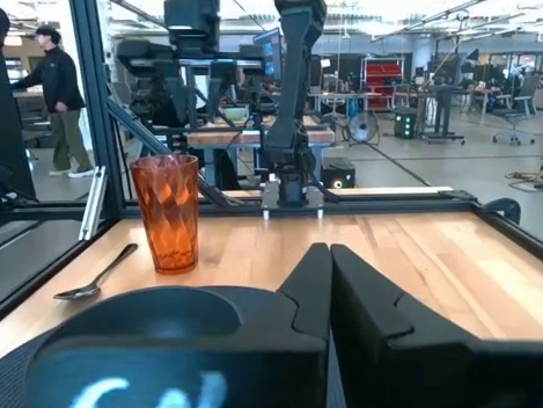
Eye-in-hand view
viewer distance to pixel column 397, row 79	165.8 inches
depth at pixel column 206, row 216	29.7 inches
distance camera to pixel column 200, row 261	22.6 inches
